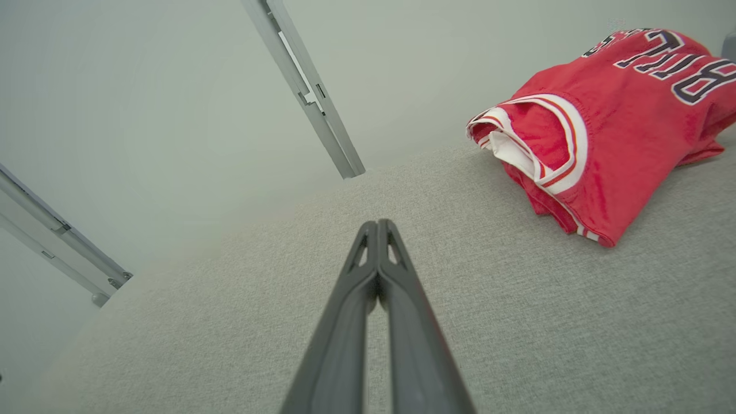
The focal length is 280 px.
Input: Which of the garment located at x=609, y=120 and the surface at x=390, y=115 is at the front, depth-wise?
Output: the garment located at x=609, y=120
Input: For the surface at x=258, y=374 and the surface at x=56, y=215, whose distance to the camera is larger?
Output: the surface at x=56, y=215
Input: What's the distance between the garment located at x=609, y=120 and the surface at x=439, y=191, in cm?
Output: 17.0 centimeters
